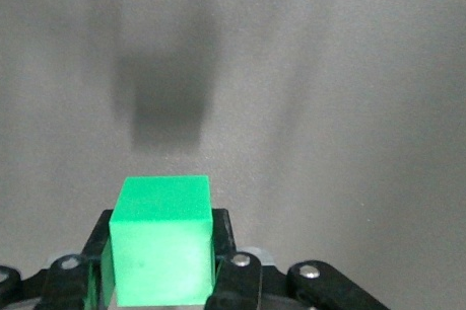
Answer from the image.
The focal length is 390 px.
A grasp on the green cube requires a jaw opening of about 3.6cm.
